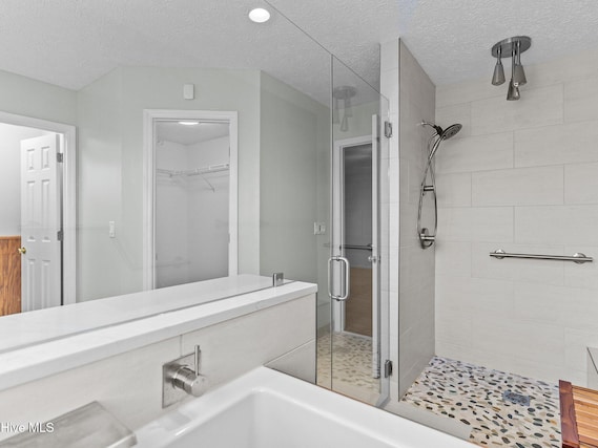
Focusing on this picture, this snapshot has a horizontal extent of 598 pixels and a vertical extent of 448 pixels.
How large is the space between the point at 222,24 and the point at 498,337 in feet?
9.10

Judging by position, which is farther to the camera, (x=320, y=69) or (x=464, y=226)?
(x=464, y=226)

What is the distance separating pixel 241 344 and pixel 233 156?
0.63m

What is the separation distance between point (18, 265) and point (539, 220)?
2.90 metres

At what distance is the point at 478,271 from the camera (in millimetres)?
2650

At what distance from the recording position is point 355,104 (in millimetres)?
1859

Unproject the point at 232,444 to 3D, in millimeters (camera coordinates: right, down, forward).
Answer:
(-164, 545, 820)

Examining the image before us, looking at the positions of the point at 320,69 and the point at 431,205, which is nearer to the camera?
the point at 320,69

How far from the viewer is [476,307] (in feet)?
8.74

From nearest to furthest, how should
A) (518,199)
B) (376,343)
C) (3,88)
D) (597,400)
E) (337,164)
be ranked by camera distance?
(3,88)
(597,400)
(337,164)
(376,343)
(518,199)

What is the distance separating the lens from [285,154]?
1455 mm

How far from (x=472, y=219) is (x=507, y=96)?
924mm

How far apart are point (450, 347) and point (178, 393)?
8.44 feet

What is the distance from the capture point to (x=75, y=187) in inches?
30.9

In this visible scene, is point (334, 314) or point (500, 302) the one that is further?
point (500, 302)

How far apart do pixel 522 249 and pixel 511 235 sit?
0.40 ft

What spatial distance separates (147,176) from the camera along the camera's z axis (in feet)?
3.09

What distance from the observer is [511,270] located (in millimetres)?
2541

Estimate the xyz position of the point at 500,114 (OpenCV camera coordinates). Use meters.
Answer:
(1.53, -0.83, 2.56)

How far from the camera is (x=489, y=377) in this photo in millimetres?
2466

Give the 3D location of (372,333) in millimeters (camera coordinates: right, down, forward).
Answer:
(432, 644, 1970)

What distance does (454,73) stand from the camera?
2.58 m

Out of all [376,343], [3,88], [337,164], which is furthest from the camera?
[376,343]
